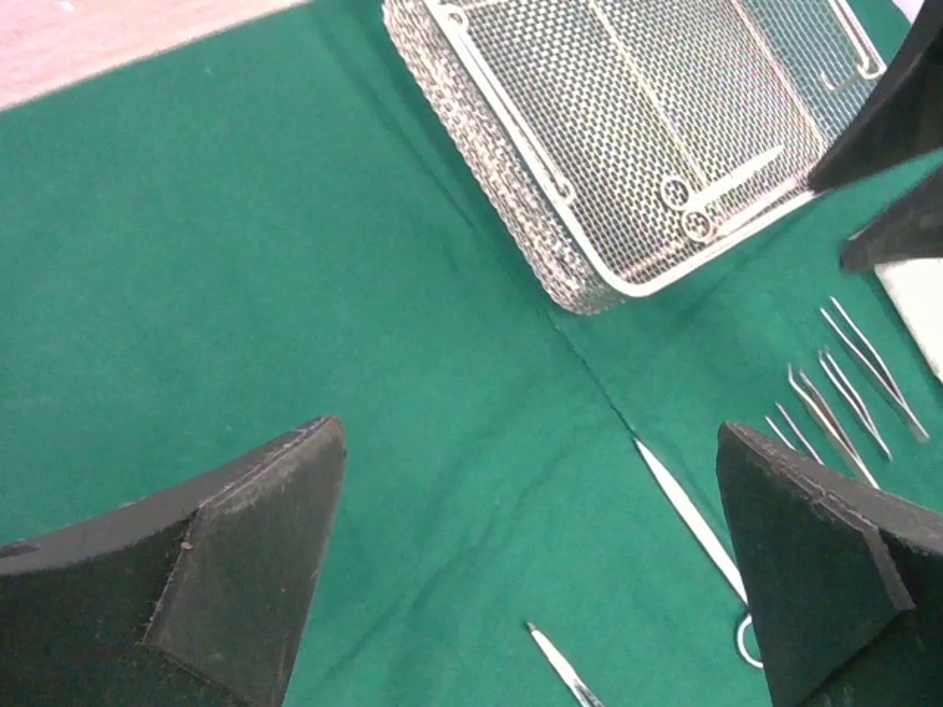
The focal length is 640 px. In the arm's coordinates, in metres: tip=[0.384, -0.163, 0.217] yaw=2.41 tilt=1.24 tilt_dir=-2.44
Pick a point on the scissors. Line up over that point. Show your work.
Scissors: at (675, 494)
Where the gripper would land: (384, 512)
Gap right in the image ≈ 0.177 m
Gap up in the image ≈ 0.018 m
Image right, in the arm's axes = (cos(yaw), sin(yaw)) = (cos(2.41), sin(2.41)) = (-0.744, 0.668)
Image up, in the arm's axes = (-sin(yaw), cos(yaw)) = (-0.668, -0.744)
Move = gap right × image right + gap up × image up = 0.177 × (-0.744, 0.668) + 0.018 × (-0.668, -0.744) = (-0.144, 0.105) m
Goal = tip + move = (0.384, -0.163) + (-0.144, 0.105) = (0.240, -0.058) m
Distance to move = √((-0.144)² + 0.105²) = 0.178 m
Already lined up (within 0.02 m)? 0.178 ≥ 0.02, so no
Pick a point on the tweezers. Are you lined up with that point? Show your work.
Tweezers: at (867, 357)
Where the gripper would land: (384, 512)
Gap right in the image ≈ 0.363 m
Gap up in the image ≈ 0.133 m
Image right, in the arm's axes = (cos(yaw), sin(yaw)) = (cos(2.41), sin(2.41)) = (-0.744, 0.668)
Image up, in the arm's axes = (-sin(yaw), cos(yaw)) = (-0.668, -0.744)
Move = gap right × image right + gap up × image up = 0.363 × (-0.744, 0.668) + 0.133 × (-0.668, -0.744) = (-0.359, 0.144) m
Goal = tip + move = (0.384, -0.163) + (-0.359, 0.144) = (0.025, -0.019) m
Distance to move = √((-0.359)² + 0.144²) = 0.387 m
Lined up (within 0.02 m)? 0.387 ≥ 0.02, so no
